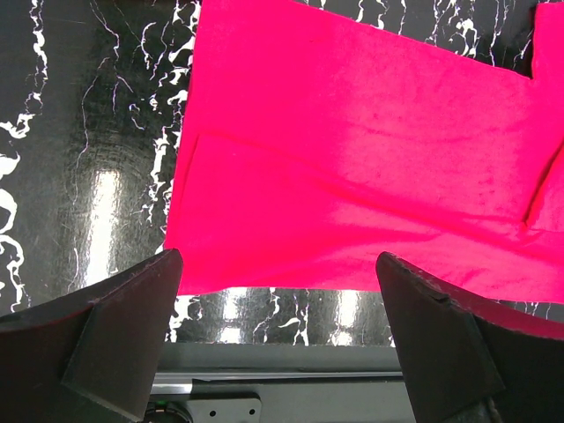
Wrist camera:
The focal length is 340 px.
Align with the pink cloth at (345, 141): left or right?

Right.

Compute the distance along the gripper's forward axis from the finger tips to the pink cloth.

209 mm.

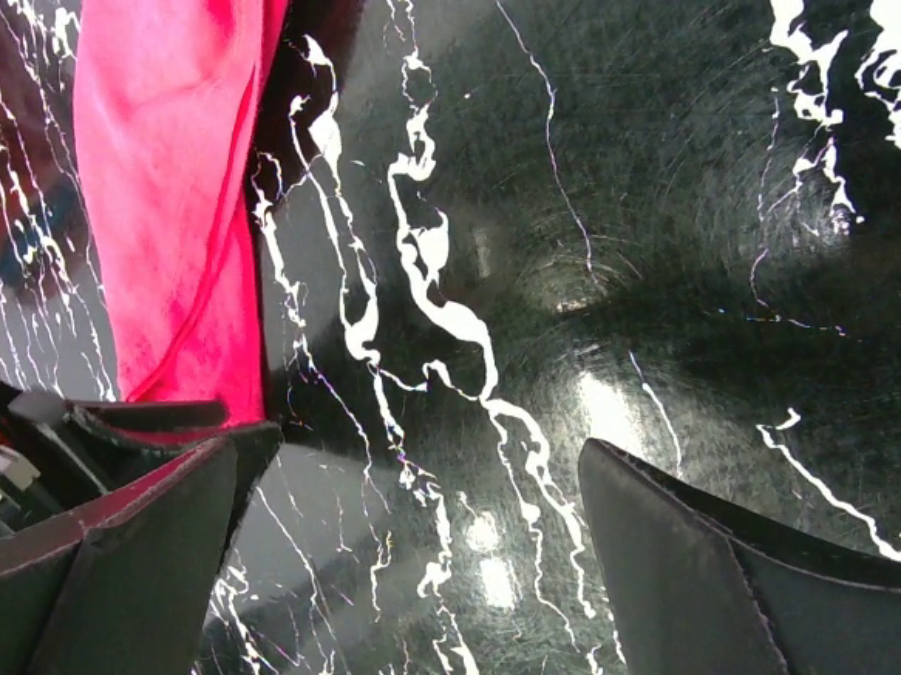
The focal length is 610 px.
Align with the pink cloth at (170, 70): left or right?

Left.

Compute the distance along the gripper's forward axis from the finger tips to the pink cloth.

158 mm.

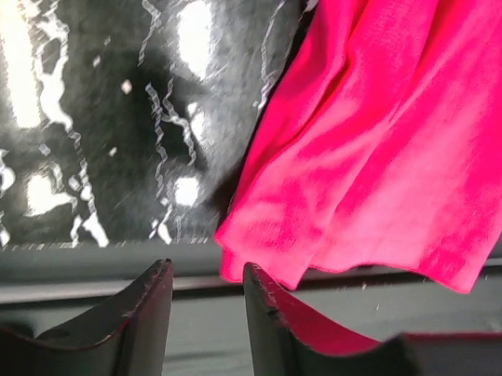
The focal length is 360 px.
Align with the cloth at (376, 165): left or right?

Right.

Compute the distance along the gripper's forward axis from the finger tips to the cloth.

67 mm.

